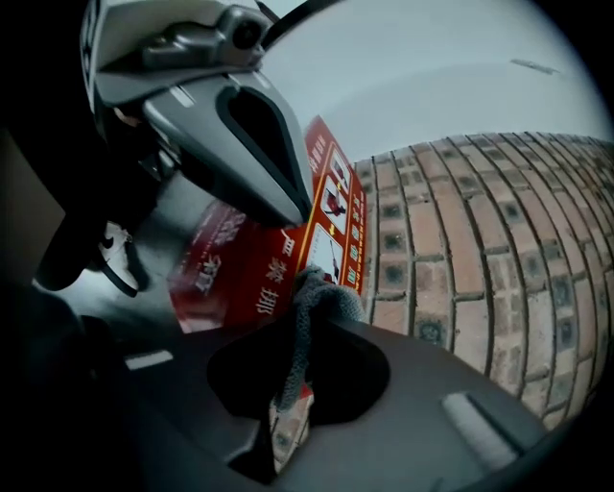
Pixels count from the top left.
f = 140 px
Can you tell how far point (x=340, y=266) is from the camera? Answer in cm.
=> 17.5
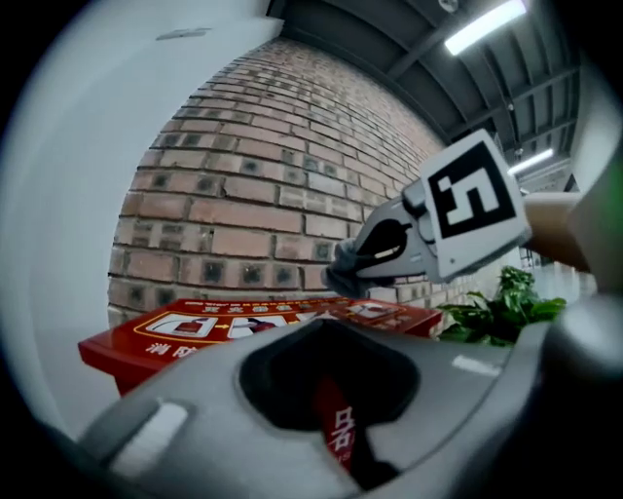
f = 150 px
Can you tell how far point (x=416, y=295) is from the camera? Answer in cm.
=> 45.3
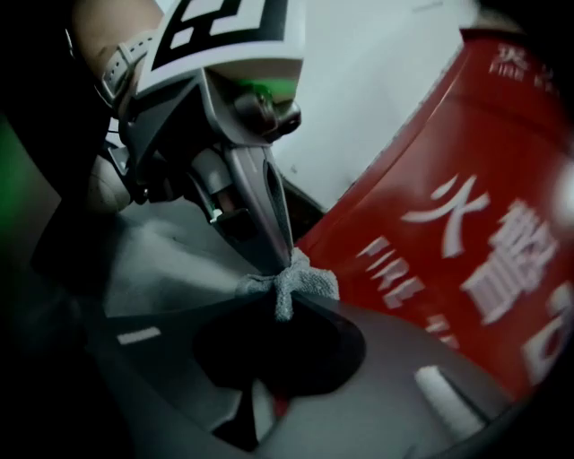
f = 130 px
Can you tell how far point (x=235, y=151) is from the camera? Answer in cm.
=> 6.2
